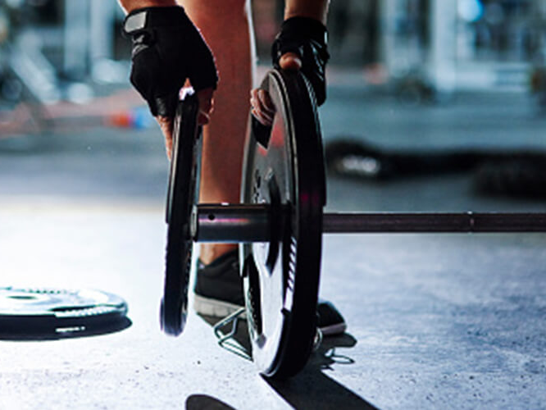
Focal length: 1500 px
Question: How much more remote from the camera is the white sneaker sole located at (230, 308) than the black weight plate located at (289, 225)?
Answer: 1.5 feet

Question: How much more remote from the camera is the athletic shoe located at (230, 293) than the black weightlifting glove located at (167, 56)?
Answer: 1.4 feet

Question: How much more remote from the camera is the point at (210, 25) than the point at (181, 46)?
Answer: 1.6 feet

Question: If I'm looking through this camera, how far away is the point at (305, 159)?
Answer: 6.0 feet

